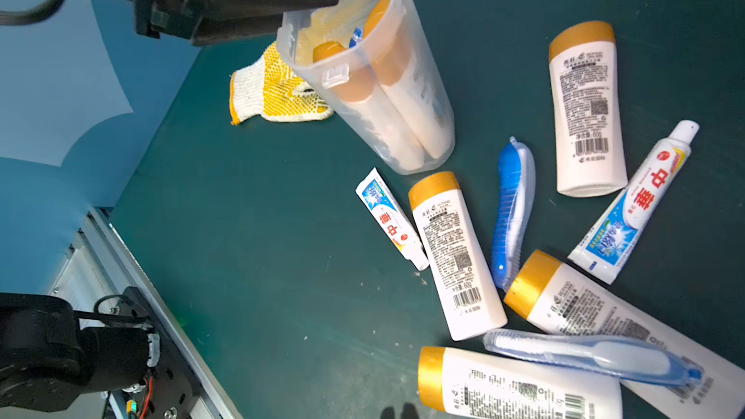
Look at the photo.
The maximum extent of the white bottle at 472,308 is roughly 11.9 cm.
Straight-line distance, the white bottle at 472,308 to the yellow-dotted glove at 268,91: 35.1 cm.
The real-world width of the white bottle at 472,308 is close to 3.9 cm.
